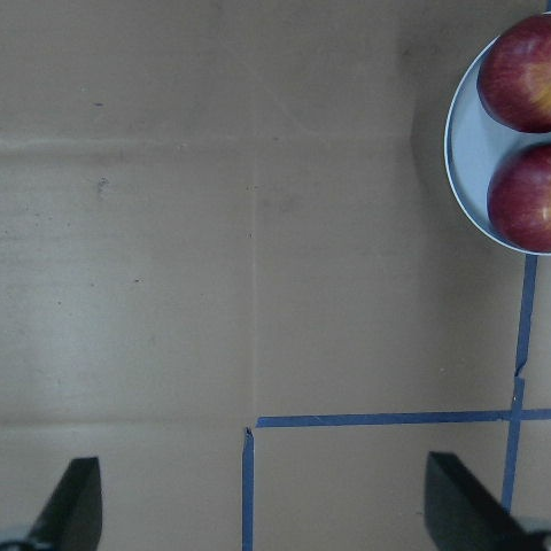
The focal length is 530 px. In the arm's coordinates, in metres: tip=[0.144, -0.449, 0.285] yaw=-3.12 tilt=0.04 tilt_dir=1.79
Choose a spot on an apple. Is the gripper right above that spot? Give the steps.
Apple: pixel (537, 184)
Spot straight below the gripper: (233, 300)
Offset right in the picture ~ 0.212 m
Offset up in the picture ~ 0.089 m
Picture right, in the arm's axes = (cos(yaw), sin(yaw)) = (cos(-3.12), sin(-3.12)) = (-1.000, -0.022)
Picture up, in the arm's axes = (-sin(yaw), cos(yaw)) = (0.022, -1.000)
Move = offset right * picture right + offset up * picture up = 0.212 * (-1.000, -0.022) + 0.089 * (0.022, -1.000) = (-0.210, -0.094) m
Target = tip + move = (0.144, -0.449) + (-0.210, -0.094) = (-0.066, -0.543) m
Distance to move = sqrt((-0.210)**2 + (-0.094)**2) = 0.230 m
Lined up (within 0.02 m)? 0.230 >= 0.02, so no
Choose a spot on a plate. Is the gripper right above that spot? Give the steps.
Plate: pixel (476, 142)
Spot straight below the gripper: (233, 300)
Offset right in the picture ~ 0.193 m
Offset up in the picture ~ 0.124 m
Picture right, in the arm's axes = (cos(yaw), sin(yaw)) = (cos(-3.12), sin(-3.12)) = (-1.000, -0.022)
Picture up, in the arm's axes = (-sin(yaw), cos(yaw)) = (0.022, -1.000)
Move = offset right * picture right + offset up * picture up = 0.193 * (-1.000, -0.022) + 0.124 * (0.022, -1.000) = (-0.190, -0.128) m
Target = tip + move = (0.144, -0.449) + (-0.190, -0.128) = (-0.046, -0.577) m
Distance to move = sqrt((-0.190)**2 + (-0.128)**2) = 0.229 m
Lined up (within 0.02 m)? 0.229 >= 0.02, so no
